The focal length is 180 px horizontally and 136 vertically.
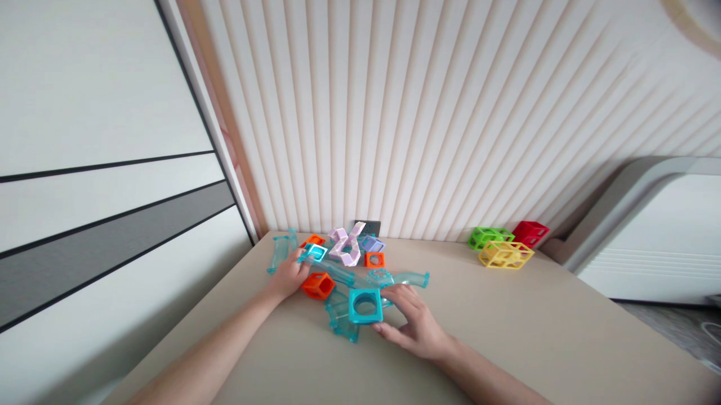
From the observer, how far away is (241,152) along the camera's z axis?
483 mm

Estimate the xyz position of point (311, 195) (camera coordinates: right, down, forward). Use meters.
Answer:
(-0.138, -0.005, 0.549)

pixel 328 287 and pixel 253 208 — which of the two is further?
pixel 253 208

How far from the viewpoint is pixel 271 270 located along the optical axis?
1.463 feet

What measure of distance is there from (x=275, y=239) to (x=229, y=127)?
1.422ft

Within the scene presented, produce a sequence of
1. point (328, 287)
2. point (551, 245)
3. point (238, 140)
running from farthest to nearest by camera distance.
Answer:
point (551, 245), point (238, 140), point (328, 287)

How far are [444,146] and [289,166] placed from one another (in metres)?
0.415

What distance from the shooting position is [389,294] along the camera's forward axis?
0.284m

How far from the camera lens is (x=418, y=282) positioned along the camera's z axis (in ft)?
1.435

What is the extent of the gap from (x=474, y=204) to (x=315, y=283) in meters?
0.515

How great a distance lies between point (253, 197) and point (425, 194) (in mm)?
546

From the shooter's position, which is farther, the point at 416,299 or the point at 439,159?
the point at 439,159

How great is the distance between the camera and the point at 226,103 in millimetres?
404

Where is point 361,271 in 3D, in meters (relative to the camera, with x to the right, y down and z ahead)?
(0.017, 0.261, 0.460)

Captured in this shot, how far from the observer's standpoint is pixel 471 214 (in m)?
0.549

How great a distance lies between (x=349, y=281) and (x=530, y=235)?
573 millimetres

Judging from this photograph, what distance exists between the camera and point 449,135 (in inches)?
16.33

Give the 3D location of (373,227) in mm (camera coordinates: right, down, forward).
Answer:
(61, 136, 599)

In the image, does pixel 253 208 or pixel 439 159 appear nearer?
pixel 439 159

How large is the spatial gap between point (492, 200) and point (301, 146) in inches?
22.77

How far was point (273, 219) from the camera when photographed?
629 millimetres

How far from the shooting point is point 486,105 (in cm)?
37.1

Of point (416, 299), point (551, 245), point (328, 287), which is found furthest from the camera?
point (551, 245)
